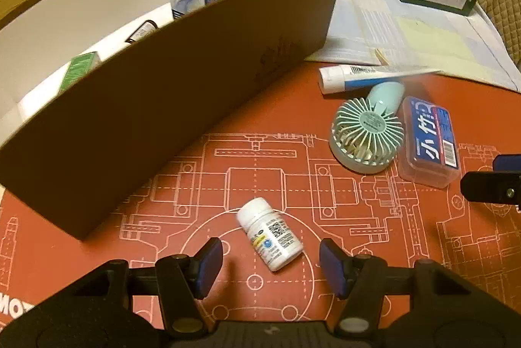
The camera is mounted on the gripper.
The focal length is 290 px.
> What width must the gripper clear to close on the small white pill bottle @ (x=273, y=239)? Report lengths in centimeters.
2.6 centimeters
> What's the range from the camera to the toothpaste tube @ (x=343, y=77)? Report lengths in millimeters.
Somewhere near 266 millimeters.
